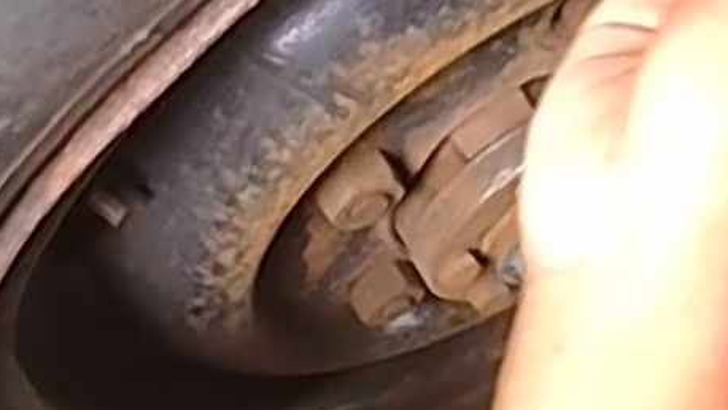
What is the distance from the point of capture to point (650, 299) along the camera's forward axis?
25.8cm

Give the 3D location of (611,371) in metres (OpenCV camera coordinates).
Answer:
(0.054, 0.036, 0.264)

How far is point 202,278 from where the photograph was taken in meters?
0.409

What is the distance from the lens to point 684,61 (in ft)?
0.865

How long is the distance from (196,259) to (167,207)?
0.91 inches

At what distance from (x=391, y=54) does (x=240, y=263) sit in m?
0.094

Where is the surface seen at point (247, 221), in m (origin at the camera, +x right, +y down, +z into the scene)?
(-0.036, 0.005, 0.386)

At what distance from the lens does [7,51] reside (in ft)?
0.760

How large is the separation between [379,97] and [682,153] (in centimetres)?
12.2

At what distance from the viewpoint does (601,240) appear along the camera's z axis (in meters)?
0.267

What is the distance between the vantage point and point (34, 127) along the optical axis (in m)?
0.262

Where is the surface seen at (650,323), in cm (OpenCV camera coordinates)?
(6.2, 2.5, 25.8)

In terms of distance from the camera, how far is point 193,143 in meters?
0.371

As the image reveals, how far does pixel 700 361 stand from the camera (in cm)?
25.7

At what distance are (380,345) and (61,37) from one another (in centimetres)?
33.8

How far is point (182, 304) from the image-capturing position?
42.7 centimetres
